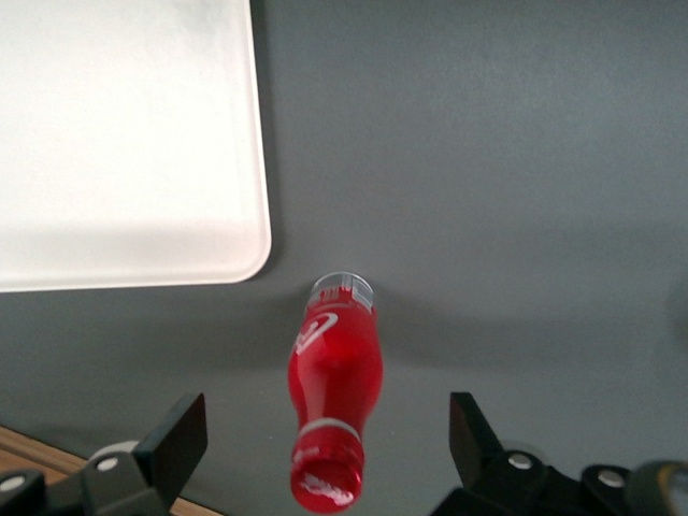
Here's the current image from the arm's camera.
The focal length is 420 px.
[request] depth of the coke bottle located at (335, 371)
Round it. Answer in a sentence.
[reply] It's 19 cm away.
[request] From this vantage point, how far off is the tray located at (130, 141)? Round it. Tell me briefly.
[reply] Roughly 29 cm from the viewpoint.
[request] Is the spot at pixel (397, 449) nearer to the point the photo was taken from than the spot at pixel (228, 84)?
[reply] no
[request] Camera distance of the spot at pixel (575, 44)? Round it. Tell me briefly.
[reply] Estimated at 28 cm.
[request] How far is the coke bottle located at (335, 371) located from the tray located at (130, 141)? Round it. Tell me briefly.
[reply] About 22 cm, straight-line.
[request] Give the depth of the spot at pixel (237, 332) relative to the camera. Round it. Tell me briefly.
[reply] 33 cm.
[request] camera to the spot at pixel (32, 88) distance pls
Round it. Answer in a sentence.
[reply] Its depth is about 28 cm.
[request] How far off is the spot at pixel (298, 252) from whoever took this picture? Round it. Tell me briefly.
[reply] Roughly 31 cm from the viewpoint.
